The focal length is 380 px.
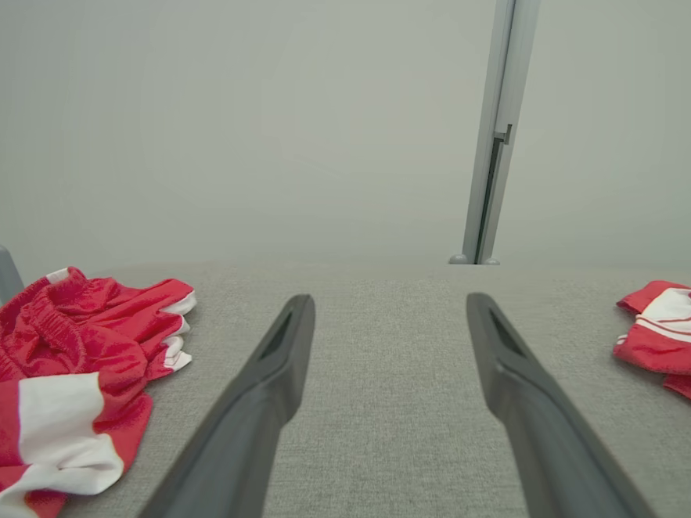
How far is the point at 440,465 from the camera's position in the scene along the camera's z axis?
200mm

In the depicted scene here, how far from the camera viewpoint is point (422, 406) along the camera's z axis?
237 mm

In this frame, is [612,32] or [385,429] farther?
[612,32]

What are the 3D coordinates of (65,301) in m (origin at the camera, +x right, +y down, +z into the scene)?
(-0.223, 0.035, 0.327)

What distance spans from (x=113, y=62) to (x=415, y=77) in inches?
19.54

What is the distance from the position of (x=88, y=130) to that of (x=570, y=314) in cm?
81.8

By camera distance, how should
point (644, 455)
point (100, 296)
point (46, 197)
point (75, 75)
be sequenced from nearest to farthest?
point (644, 455) < point (100, 296) < point (75, 75) < point (46, 197)

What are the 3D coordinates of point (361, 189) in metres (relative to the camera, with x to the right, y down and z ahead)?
(0.030, -0.130, 0.730)

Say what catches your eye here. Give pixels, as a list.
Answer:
- garment [33,369]

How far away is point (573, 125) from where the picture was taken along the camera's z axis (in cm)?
63.2

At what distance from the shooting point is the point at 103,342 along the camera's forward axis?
29.0 centimetres

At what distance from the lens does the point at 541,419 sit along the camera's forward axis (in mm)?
62

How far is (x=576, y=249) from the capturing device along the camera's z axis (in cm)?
72.1

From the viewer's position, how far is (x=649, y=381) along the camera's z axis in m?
0.242

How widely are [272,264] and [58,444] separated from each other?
0.926 ft

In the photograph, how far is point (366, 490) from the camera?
192 millimetres

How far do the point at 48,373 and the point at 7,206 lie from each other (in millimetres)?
726

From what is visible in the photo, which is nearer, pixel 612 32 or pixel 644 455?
pixel 644 455
